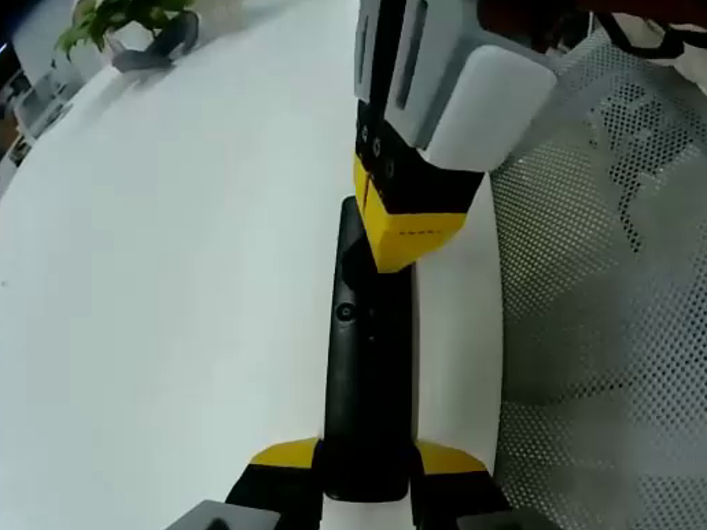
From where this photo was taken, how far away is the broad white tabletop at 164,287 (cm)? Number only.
15.6

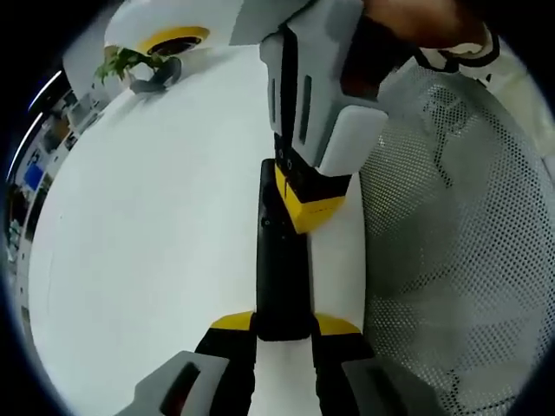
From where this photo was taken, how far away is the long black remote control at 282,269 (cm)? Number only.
13.4

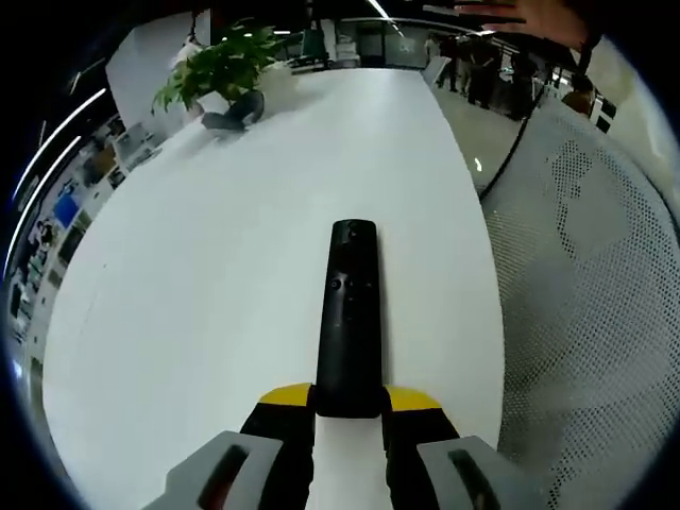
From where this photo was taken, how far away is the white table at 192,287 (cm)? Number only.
18.3

